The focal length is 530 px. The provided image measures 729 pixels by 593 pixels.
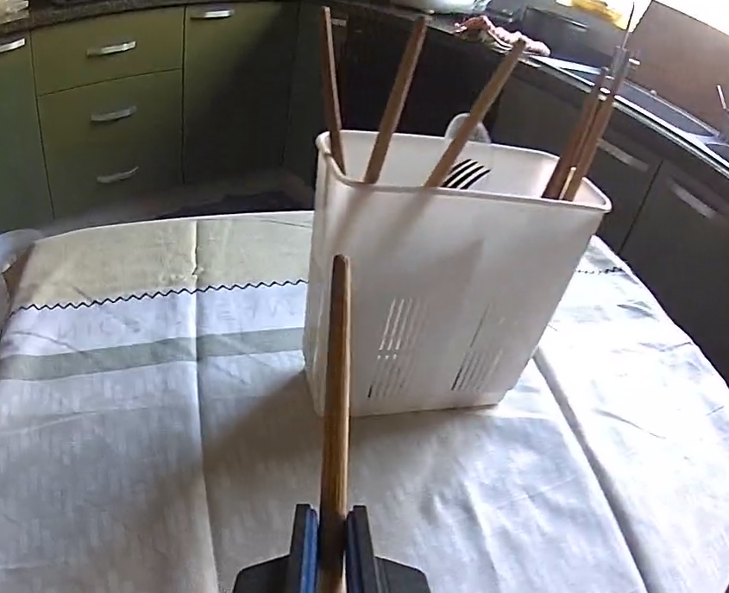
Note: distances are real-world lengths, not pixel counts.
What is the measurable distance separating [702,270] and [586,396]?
0.661 metres

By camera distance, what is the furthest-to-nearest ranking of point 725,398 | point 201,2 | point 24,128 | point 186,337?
1. point 201,2
2. point 24,128
3. point 725,398
4. point 186,337

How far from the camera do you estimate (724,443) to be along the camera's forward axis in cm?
35.6

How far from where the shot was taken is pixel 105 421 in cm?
28.0

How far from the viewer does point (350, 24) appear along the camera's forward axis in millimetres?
1415

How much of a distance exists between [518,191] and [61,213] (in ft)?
5.413

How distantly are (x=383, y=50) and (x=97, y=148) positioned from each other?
2.971ft

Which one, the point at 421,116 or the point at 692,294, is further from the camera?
the point at 421,116

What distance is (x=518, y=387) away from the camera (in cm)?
35.9

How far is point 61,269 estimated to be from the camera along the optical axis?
0.385m

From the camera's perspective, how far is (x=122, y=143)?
5.030 feet

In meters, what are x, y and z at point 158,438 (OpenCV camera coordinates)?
(-0.118, 0.078, 0.279)

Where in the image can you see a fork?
[462, 173]

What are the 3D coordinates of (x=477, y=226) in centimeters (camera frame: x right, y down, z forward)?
(5.1, -3.2, 23.5)

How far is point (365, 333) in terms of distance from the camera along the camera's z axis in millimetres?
267

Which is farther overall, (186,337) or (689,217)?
(689,217)

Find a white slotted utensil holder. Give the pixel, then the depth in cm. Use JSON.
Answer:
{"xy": [445, 285], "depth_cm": 25.6}

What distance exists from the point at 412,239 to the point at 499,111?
1016mm

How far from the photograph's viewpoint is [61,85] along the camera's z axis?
1283 millimetres

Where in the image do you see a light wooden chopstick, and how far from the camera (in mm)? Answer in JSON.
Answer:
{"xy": [337, 380], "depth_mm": 136}

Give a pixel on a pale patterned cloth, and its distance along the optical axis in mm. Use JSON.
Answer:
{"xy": [126, 483], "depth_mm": 251}
